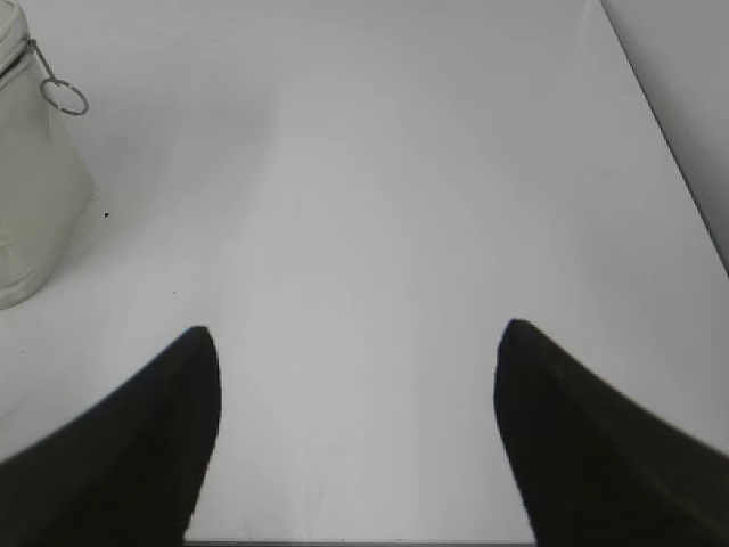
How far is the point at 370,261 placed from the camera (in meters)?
0.391

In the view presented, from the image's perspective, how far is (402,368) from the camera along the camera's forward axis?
0.345m

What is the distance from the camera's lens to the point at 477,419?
1.078 feet

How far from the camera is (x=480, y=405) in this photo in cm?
33.4

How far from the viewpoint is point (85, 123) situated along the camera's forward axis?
456mm

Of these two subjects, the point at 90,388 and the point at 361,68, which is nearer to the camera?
the point at 90,388

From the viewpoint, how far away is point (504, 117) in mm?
485

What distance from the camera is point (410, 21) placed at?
56.4 cm

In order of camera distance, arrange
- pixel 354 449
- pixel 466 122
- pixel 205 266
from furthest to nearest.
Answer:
pixel 466 122 > pixel 205 266 > pixel 354 449

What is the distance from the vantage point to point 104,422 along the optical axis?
82mm

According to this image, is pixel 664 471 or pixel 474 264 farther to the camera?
pixel 474 264

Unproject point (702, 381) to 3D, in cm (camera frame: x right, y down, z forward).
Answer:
(20.8, 8.0, 35.0)

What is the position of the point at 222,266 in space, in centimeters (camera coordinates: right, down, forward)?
(-9.9, 0.9, 38.3)

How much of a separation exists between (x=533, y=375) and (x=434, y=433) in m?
0.238

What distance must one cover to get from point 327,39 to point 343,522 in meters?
0.425

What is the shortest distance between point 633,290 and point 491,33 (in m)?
0.303

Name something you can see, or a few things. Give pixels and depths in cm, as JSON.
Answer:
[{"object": "bag", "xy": [34, 205], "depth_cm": 33.6}]

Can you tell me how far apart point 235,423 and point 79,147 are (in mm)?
263
